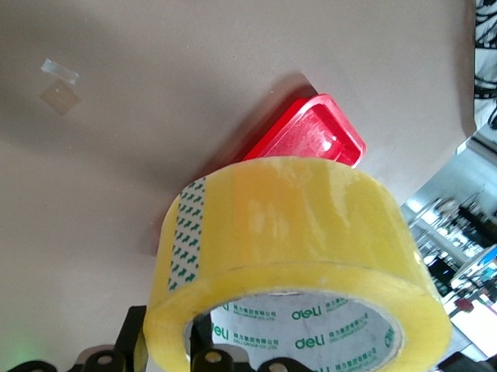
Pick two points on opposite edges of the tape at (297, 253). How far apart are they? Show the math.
True span ≈ 8.8 cm
Edges: (157, 263), (432, 285)
Apparent span = √((432 − 157)² + (285 − 263)²) = 276 px
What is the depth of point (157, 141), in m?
0.439
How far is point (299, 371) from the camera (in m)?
0.108
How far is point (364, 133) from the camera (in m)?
0.692
